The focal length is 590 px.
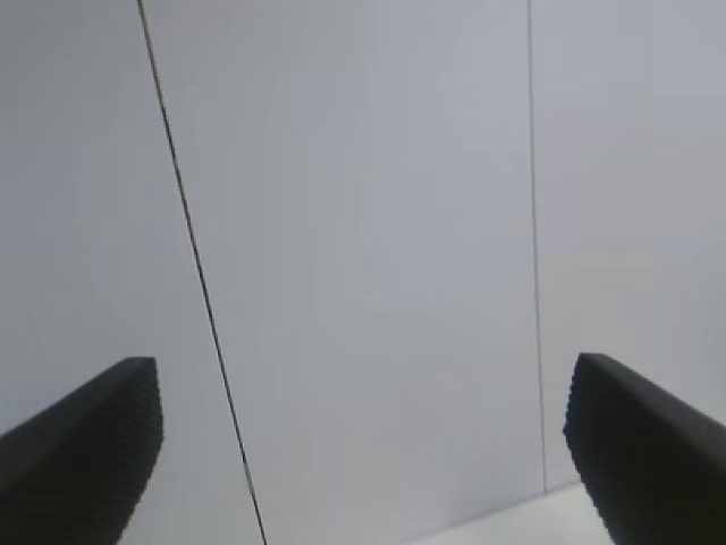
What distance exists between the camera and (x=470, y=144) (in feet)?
1.959

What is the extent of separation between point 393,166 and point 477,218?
0.368 feet

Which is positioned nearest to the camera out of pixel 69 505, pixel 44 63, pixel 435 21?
pixel 69 505

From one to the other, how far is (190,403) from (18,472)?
0.526 metres

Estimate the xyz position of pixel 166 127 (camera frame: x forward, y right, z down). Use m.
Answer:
(0.502, -0.174, -0.111)

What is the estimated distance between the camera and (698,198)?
711 millimetres

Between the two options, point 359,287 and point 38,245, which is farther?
point 359,287

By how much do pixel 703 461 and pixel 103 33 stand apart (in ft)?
1.671

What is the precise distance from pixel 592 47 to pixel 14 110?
54.2 cm

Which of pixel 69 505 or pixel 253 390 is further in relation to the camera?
pixel 253 390

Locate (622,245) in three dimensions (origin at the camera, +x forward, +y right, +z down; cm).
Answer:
(69.4, 29.7, -1.3)

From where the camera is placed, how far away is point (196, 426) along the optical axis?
58.2cm

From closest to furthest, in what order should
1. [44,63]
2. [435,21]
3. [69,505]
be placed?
[69,505]
[44,63]
[435,21]

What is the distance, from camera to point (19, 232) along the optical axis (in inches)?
19.20

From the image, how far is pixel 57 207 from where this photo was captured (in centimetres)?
49.2

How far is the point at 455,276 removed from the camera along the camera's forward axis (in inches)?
24.88

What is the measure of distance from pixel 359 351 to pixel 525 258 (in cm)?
21.3

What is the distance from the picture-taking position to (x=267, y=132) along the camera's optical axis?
0.531 meters

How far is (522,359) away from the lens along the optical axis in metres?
0.690

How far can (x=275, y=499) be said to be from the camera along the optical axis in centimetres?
63.5

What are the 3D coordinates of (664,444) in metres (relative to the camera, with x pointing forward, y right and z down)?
(0.090, 0.045, 0.029)

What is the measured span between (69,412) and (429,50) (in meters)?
0.524

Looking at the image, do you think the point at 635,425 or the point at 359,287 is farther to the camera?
the point at 359,287
